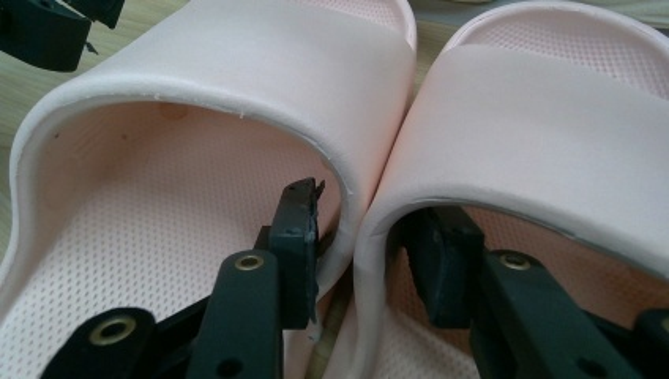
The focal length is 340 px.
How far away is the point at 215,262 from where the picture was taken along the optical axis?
0.13 m

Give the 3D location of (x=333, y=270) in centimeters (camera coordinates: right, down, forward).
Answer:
(0.0, 2.2, 9.2)

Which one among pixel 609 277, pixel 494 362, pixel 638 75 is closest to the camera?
pixel 494 362

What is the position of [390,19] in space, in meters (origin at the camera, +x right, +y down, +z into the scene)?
(0.028, -0.083, 0.167)

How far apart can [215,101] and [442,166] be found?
5.1 centimetres

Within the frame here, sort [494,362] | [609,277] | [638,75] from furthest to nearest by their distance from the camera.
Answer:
1. [638,75]
2. [609,277]
3. [494,362]

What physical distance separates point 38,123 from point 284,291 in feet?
0.23

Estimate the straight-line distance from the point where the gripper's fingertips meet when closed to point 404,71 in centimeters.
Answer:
6.6

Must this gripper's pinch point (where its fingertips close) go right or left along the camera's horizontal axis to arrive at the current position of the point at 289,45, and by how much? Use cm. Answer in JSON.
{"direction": "left", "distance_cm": 2.1}

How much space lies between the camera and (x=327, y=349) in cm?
12.4

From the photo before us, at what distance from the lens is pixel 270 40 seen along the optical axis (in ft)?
0.31

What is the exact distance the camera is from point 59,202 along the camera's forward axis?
0.11 metres

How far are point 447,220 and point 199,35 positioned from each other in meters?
0.08

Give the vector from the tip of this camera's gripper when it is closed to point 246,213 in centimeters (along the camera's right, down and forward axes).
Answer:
(-4.6, 0.4, 3.3)

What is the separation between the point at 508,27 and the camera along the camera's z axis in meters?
0.15

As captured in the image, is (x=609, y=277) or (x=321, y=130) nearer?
(x=321, y=130)

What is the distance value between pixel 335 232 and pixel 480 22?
0.13 m

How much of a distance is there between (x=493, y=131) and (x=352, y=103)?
0.04 m

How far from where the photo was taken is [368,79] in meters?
0.10

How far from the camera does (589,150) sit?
0.258ft

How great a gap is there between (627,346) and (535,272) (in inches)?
0.77

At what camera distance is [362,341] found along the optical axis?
9.4 centimetres

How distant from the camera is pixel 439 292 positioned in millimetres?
76

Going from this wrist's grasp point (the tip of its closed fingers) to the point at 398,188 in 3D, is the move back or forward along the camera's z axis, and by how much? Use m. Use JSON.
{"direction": "back", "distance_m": 0.036}

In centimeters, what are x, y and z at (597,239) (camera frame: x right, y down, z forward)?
(4.9, 0.9, 6.3)

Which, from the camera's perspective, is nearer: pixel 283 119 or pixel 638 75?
pixel 283 119
